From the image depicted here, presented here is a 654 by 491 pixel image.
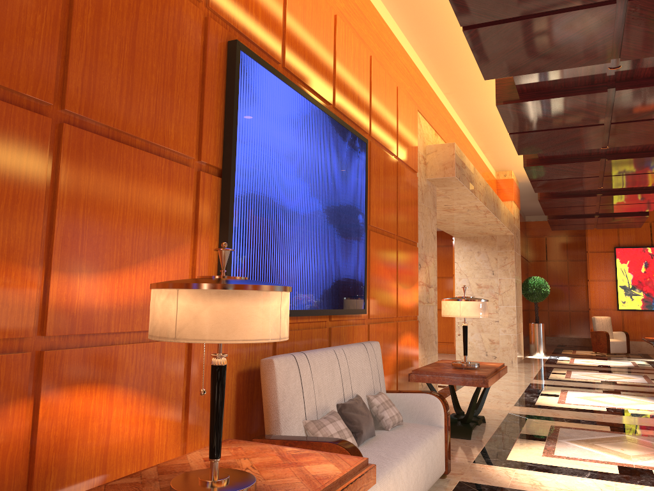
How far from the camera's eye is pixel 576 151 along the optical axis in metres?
7.94

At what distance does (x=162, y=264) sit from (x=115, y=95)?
2.40 feet

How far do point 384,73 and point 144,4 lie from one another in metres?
3.35

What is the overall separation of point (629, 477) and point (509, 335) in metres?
8.19

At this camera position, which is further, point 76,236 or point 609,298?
point 609,298

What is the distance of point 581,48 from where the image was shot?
15.0 feet

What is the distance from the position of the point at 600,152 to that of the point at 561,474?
521 centimetres

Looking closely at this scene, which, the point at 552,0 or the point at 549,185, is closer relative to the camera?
the point at 552,0

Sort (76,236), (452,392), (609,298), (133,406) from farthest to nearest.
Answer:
(609,298) → (452,392) → (133,406) → (76,236)

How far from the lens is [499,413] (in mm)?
6416

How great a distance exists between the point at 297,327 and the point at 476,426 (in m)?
3.05

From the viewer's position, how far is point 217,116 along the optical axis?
289 cm

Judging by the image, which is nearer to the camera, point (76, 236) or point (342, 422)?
point (76, 236)

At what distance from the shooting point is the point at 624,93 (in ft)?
18.0

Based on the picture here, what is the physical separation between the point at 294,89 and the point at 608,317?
1438 cm

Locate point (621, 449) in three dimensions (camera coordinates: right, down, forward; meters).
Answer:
(2.57, 1.97, 4.93)

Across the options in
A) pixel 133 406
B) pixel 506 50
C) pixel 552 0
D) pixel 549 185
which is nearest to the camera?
pixel 133 406

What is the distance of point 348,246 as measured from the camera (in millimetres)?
4294

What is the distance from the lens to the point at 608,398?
7.63 m

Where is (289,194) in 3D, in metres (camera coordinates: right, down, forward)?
(-0.23, -0.18, 3.46)

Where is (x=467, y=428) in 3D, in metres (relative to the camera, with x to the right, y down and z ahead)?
(1.31, 1.91, 5.27)

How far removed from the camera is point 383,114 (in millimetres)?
5368

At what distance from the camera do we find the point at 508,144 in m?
10.5
